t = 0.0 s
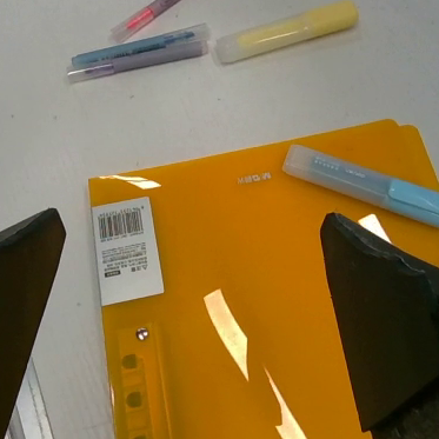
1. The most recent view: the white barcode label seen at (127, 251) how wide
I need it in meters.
0.042
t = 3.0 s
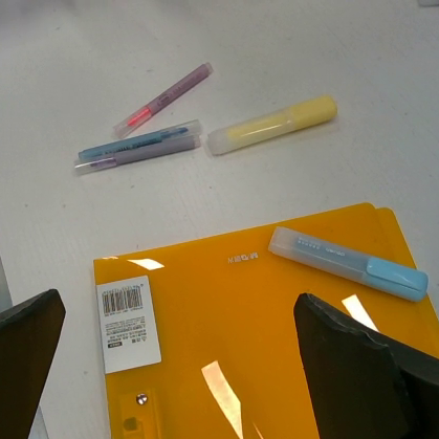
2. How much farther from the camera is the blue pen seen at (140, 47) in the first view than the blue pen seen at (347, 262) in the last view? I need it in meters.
0.085
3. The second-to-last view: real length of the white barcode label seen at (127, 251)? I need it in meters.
0.069
